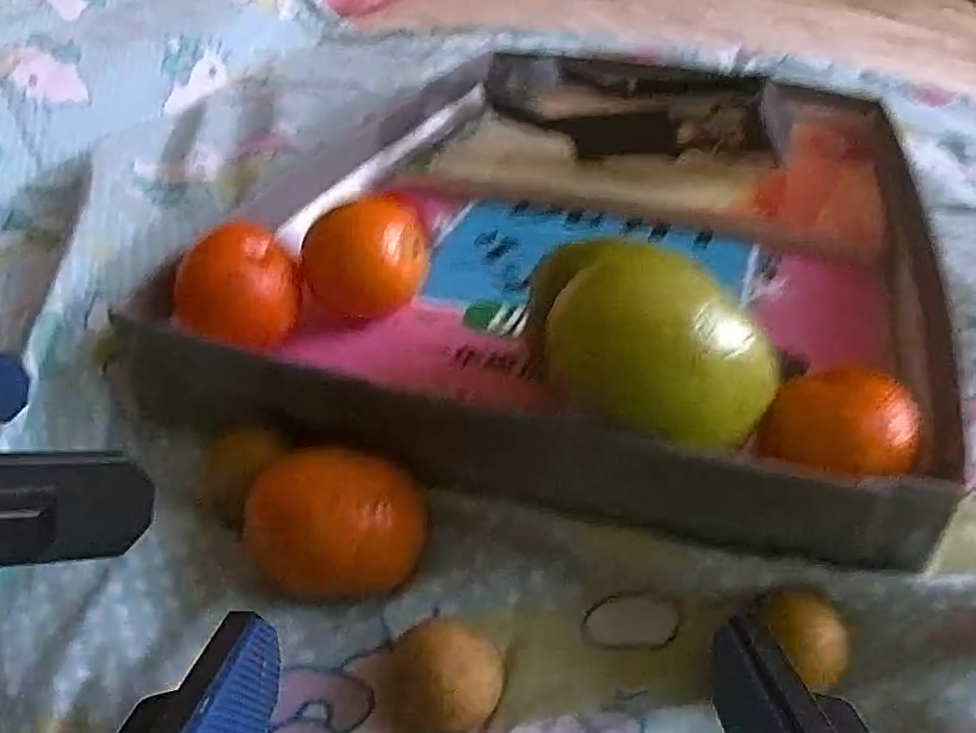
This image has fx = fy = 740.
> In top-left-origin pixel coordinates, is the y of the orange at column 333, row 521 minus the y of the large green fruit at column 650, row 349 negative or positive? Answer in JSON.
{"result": "positive"}
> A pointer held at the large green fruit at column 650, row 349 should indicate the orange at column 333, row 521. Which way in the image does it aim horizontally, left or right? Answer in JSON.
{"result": "left"}
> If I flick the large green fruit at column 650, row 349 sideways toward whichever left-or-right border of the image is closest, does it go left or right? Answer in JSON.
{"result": "right"}
